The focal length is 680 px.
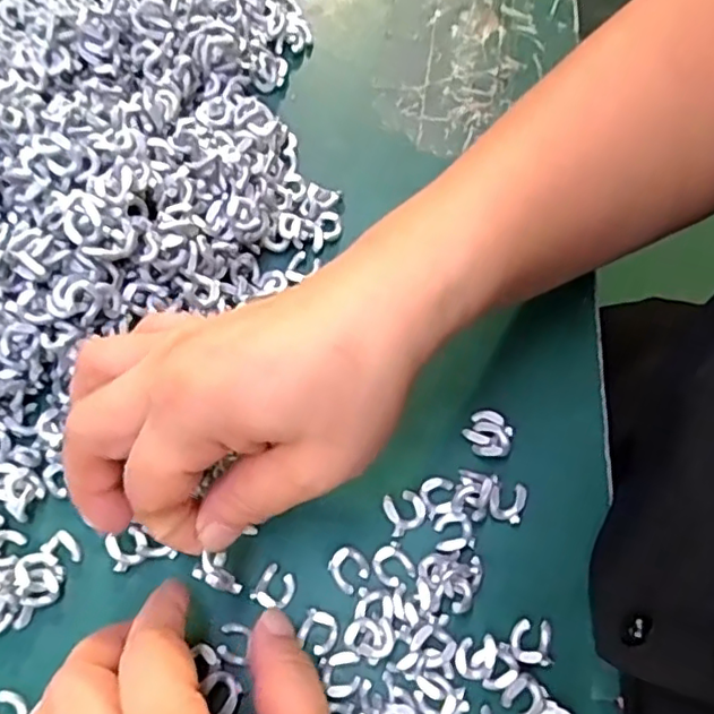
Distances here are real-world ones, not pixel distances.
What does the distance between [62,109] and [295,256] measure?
11.7 cm

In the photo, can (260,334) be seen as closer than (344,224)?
Yes

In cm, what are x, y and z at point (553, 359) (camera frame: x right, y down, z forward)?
(8.5, 0.1, 29.2)

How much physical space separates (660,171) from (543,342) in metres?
0.09

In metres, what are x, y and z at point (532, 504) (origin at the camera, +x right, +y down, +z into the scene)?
(0.069, 0.058, 0.264)

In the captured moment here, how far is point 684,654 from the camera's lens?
18.1 centimetres

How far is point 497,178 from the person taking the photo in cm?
22.3

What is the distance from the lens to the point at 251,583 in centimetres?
25.9

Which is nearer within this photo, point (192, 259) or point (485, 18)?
point (192, 259)

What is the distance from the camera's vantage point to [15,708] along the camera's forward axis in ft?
0.80

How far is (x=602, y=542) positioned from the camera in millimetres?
254

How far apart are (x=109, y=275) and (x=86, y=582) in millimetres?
122

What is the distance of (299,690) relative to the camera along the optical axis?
0.21 meters

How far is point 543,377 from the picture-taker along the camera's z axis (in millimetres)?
288

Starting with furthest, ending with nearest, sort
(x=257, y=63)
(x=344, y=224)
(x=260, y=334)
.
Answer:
(x=257, y=63)
(x=344, y=224)
(x=260, y=334)

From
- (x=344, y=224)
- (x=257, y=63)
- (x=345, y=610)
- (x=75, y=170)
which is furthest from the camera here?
(x=257, y=63)

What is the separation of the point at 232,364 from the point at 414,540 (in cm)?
11.2

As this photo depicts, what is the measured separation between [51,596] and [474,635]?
162mm

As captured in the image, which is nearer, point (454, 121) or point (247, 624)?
point (247, 624)

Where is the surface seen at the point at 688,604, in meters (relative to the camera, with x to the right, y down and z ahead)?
(0.094, 0.070, 0.186)

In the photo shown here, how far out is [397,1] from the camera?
0.38 m

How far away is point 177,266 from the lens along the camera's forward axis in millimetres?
290

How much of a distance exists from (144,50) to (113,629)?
0.27 metres
